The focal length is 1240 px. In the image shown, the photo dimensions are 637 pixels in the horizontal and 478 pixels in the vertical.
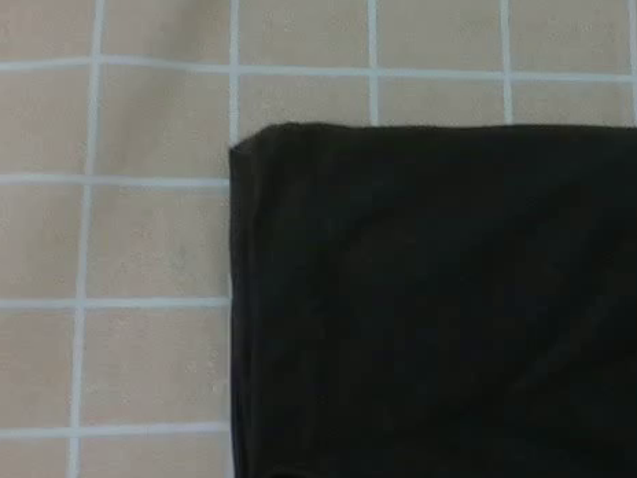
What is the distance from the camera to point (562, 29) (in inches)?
17.19

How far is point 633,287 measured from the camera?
41.6 centimetres

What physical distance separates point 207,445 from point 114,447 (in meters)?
0.029

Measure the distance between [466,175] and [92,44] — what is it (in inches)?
5.17

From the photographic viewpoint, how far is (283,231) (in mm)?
401

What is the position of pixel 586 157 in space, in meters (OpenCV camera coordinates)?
(0.093, -0.028, 0.423)

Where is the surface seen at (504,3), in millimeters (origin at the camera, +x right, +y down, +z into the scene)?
(66, -84, 435)

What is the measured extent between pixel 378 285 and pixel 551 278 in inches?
2.33

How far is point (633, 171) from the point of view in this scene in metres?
0.424

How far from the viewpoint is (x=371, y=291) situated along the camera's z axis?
403mm

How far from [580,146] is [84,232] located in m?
0.169

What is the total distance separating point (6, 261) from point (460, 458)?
15.5 centimetres

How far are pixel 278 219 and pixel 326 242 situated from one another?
17 millimetres

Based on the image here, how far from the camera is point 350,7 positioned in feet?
1.399

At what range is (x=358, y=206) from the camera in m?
0.407

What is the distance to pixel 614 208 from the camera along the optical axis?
0.420m

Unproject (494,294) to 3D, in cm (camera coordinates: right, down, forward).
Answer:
(5.8, 1.8, 40.9)

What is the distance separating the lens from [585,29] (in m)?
0.438
